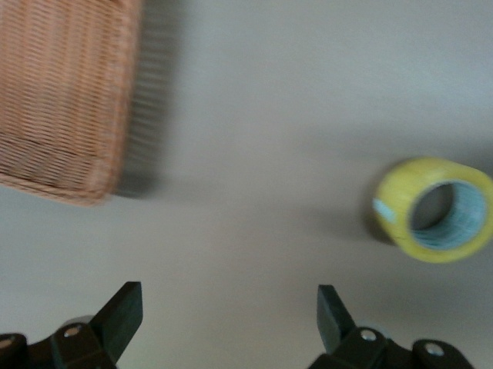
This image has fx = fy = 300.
<question>The brown wicker basket at <69, 50> sits toward which compass direction, west or east, if this photo was taken with the camera level and looking south?</question>
<answer>East</answer>
<question>If this photo were flipped vertically, which side would the brown wicker basket at <69, 50> be on, right or left?</question>
<answer>Left</answer>
<question>Which direction of camera yaw, left or right, would bring the tape closer to the middle of the image?</question>
<answer>Right</answer>
